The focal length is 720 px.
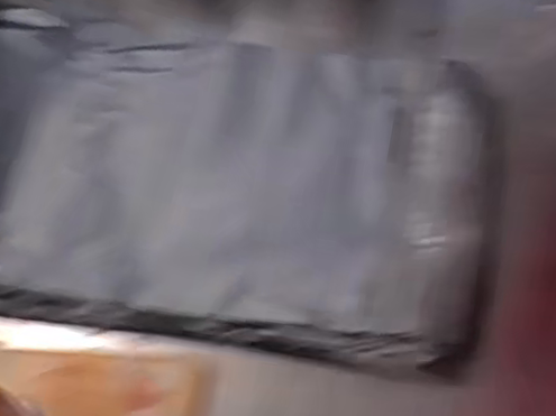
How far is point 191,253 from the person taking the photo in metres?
0.540

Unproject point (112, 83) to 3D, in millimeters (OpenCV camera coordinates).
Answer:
(-131, -102, 597)

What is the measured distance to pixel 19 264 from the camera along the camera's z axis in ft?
1.784

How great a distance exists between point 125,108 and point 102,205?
83 millimetres

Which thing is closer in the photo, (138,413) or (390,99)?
(138,413)

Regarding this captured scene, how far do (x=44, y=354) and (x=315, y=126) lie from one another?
0.251 meters

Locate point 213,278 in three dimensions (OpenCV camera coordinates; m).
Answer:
(-0.043, 0.048, 0.531)

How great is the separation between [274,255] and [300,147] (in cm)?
9.0

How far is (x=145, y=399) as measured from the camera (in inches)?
19.97

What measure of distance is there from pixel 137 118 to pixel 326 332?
226mm

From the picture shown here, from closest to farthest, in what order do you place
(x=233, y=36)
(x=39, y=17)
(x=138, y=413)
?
(x=138, y=413) → (x=39, y=17) → (x=233, y=36)

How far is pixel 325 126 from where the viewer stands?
1.877ft

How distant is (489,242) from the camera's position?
515 mm

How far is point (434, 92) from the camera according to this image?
560mm

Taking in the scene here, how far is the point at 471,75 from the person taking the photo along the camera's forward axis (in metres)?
0.558

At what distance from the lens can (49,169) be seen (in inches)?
22.44

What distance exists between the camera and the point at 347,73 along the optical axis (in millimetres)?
582

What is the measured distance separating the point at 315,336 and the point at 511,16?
41.4 centimetres

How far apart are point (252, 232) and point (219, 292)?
0.049 metres

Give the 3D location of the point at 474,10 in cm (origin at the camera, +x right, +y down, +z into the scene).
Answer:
(20.4, -20.5, 71.4)

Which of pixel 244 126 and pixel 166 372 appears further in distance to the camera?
pixel 244 126

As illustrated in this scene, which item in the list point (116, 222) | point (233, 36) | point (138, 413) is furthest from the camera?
point (233, 36)
